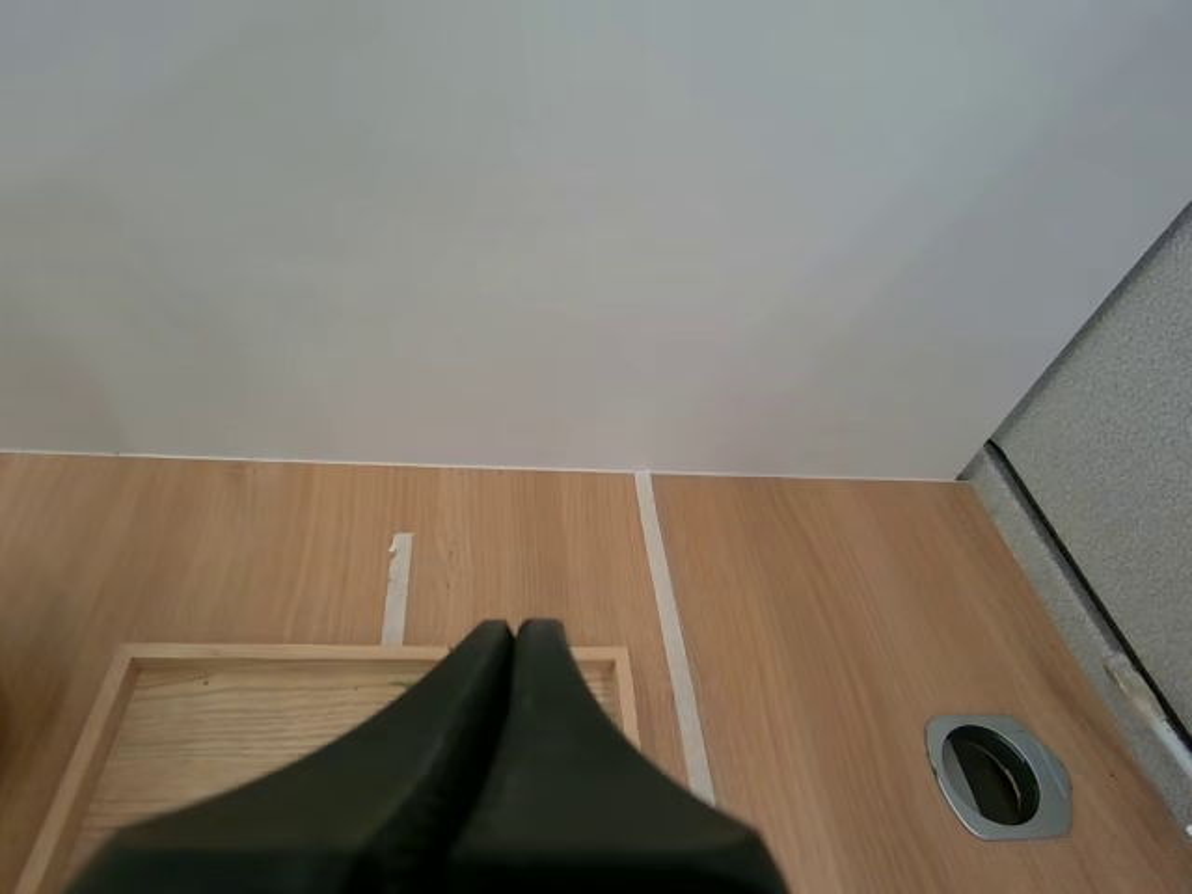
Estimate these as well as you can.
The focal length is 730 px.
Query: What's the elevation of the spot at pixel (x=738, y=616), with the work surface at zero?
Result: It's 0.0 centimeters up.
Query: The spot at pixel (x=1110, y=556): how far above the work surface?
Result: It's 6.3 centimeters up.
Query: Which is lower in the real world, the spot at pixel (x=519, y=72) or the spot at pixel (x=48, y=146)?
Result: The spot at pixel (x=48, y=146) is lower.
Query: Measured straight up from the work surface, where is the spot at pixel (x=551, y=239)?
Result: It's 18.6 centimeters up.
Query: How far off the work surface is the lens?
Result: It's 37.8 centimeters up.
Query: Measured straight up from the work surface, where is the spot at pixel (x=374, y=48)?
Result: It's 27.0 centimeters up.
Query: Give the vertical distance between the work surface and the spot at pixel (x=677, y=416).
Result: Its height is 5.8 centimeters.
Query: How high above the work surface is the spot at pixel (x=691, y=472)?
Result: Its height is 0.0 centimeters.
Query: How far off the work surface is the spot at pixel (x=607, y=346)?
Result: It's 11.5 centimeters up.
